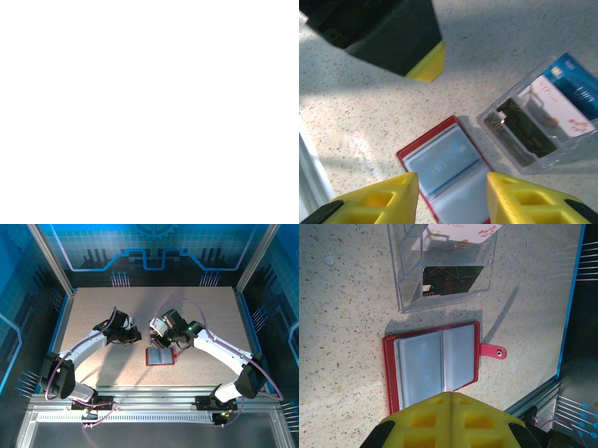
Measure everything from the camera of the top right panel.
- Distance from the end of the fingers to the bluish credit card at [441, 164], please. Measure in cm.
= 16.8
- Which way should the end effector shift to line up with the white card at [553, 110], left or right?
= right
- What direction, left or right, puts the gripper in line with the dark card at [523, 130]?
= right
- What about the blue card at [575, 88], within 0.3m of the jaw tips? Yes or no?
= yes
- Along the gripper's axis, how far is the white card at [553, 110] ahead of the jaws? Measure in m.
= 0.141
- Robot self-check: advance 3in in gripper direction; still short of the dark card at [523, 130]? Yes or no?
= yes
